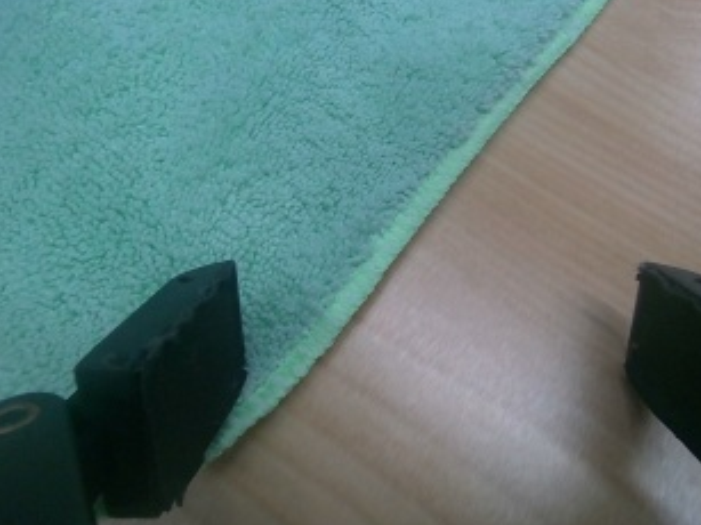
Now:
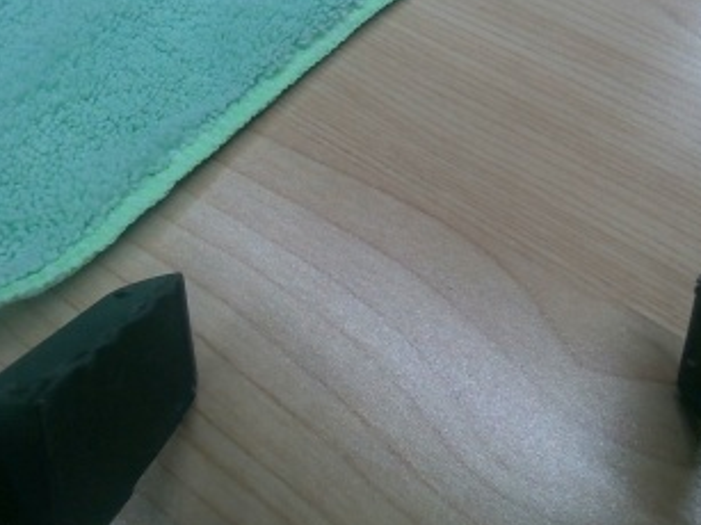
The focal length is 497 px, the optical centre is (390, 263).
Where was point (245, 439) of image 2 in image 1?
out of view
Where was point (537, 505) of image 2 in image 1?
out of view
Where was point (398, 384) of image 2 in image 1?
out of view
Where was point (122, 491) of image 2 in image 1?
on the gripper
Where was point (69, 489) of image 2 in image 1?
on the gripper
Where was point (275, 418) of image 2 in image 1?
out of view
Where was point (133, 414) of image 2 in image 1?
on the gripper
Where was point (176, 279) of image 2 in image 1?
on the gripper
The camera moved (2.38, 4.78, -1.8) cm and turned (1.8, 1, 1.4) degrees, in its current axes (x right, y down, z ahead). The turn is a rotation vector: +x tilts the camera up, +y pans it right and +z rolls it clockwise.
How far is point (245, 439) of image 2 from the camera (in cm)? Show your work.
Same point in image 1: out of view, so can't triangulate
Depth ≈ 9.1 cm
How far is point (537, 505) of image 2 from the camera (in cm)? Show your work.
Same point in image 1: out of view, so can't triangulate
Depth ≈ 8.6 cm
